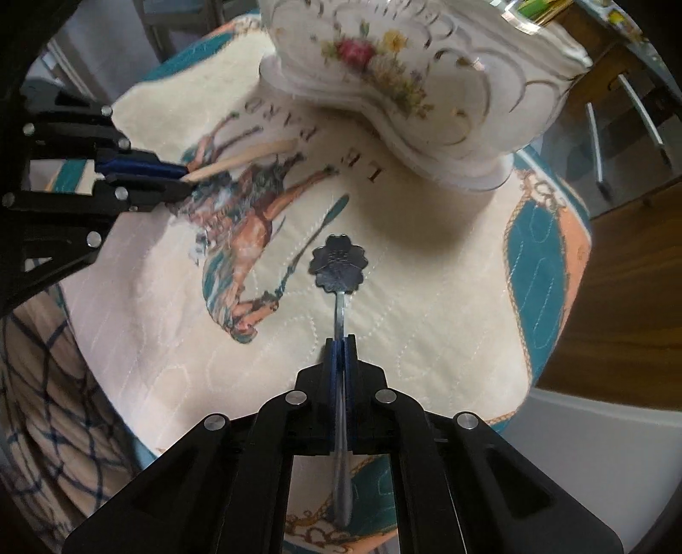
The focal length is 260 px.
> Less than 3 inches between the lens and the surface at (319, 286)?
No
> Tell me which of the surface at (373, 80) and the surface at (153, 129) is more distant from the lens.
The surface at (153, 129)
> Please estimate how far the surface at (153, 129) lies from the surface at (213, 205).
4.0 inches
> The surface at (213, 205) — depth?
5.2 inches
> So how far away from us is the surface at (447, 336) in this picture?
5.3 inches
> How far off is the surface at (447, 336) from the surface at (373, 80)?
5.6 inches
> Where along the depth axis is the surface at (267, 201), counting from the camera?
5.4 inches
